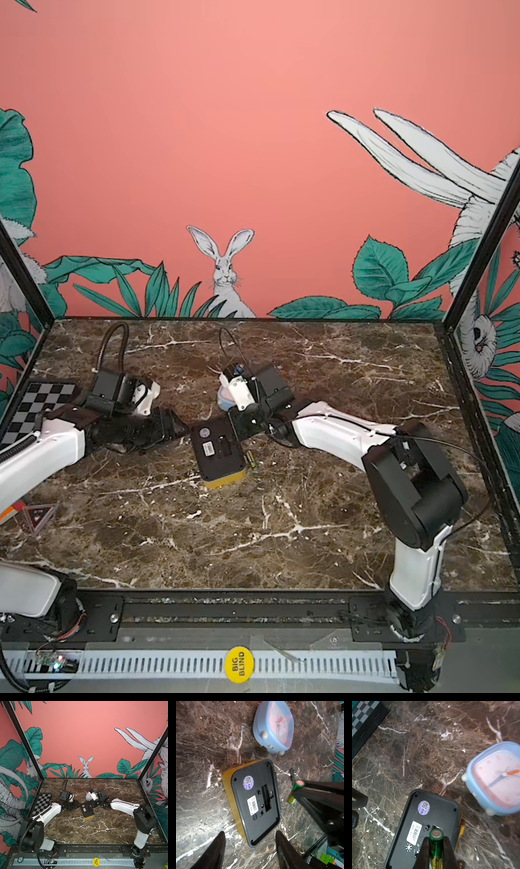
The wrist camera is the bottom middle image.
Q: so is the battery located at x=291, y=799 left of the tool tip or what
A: No.
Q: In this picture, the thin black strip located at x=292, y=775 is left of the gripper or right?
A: right
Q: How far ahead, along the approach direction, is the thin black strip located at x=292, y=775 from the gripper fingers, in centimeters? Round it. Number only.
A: 22
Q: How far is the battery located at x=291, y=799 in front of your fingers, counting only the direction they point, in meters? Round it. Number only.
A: 0.07
